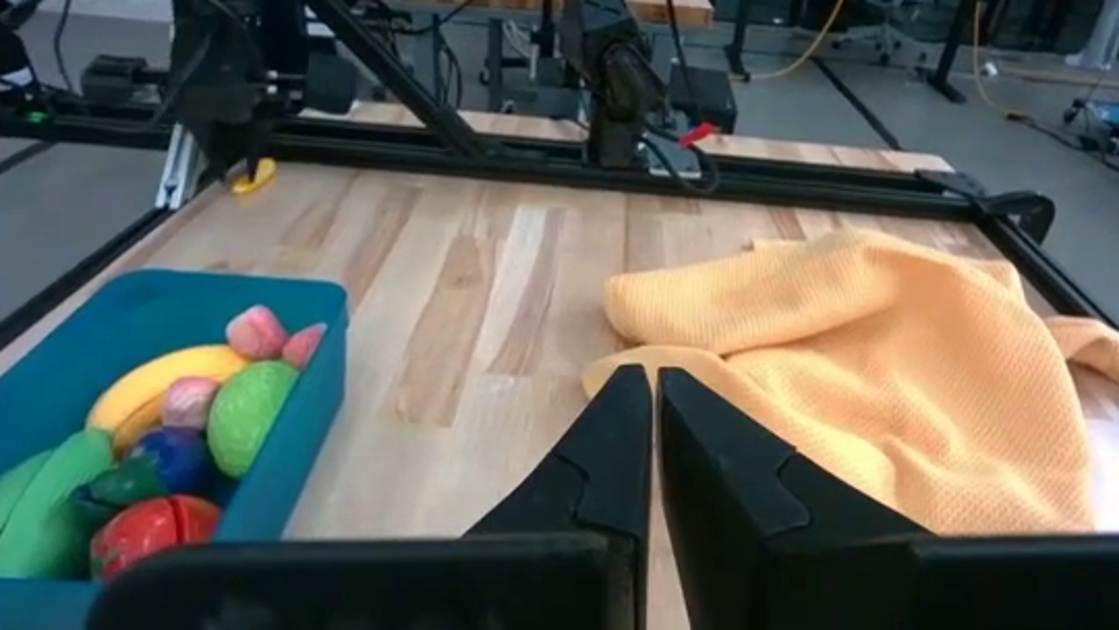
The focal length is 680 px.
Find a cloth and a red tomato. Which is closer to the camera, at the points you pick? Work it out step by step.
Cloth: at (871, 340), depth ≈ 43.3 cm
Red tomato: at (166, 521), depth ≈ 25.1 cm
Comparison: 25.1 < 43.3
Closer to the camera: red tomato
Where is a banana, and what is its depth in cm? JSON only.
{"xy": [125, 413], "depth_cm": 32.2}
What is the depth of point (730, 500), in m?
0.067
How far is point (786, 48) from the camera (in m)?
4.517
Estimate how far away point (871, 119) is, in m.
3.485
